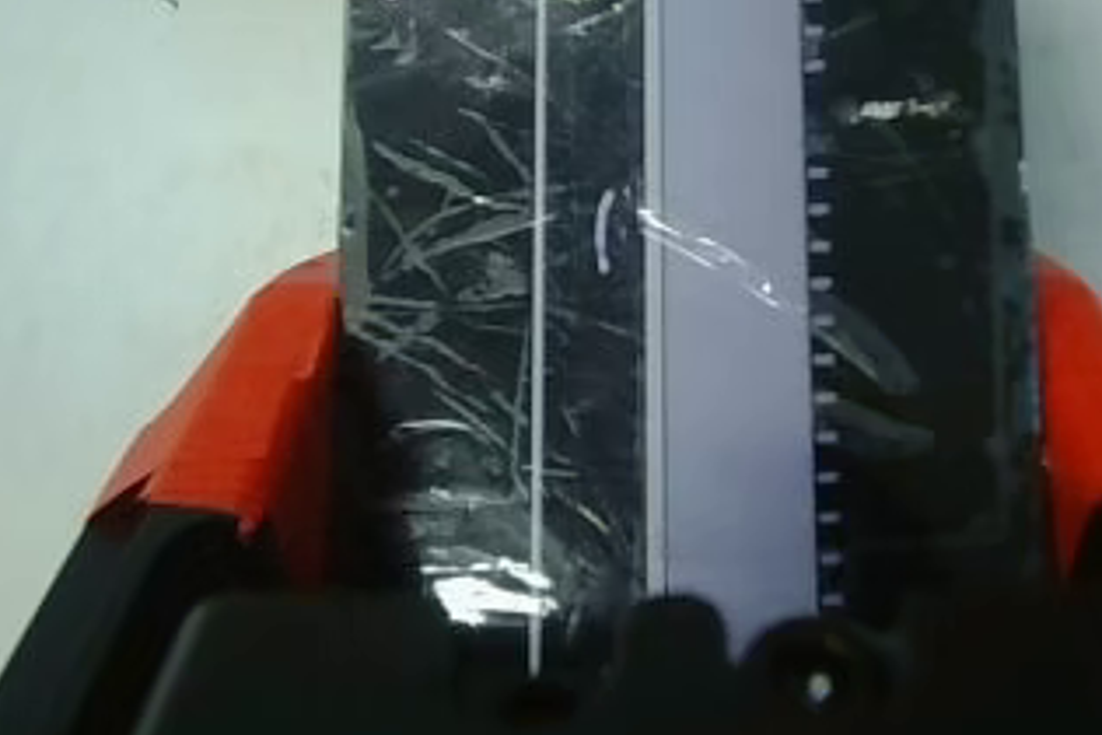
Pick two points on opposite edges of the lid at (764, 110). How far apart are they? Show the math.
Real span ≈ 6.2 cm
Opposite edges: (348, 142), (1011, 92)
Apparent span = √((1011 − 348)² + (142 − 92)²) = 665 px
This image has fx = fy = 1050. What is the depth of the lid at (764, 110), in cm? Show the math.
Distance from the camera = focal length × real span / apparent span = 1050 × 6.2 / 665 = 9.8 cm
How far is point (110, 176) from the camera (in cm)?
11.9
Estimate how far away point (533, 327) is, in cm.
9.7
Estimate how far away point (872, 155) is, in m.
0.097
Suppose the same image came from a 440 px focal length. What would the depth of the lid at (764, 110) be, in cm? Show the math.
Distance from the camera = focal length × real span / apparent span = 440 × 6.2 / 665 = 4.1 cm
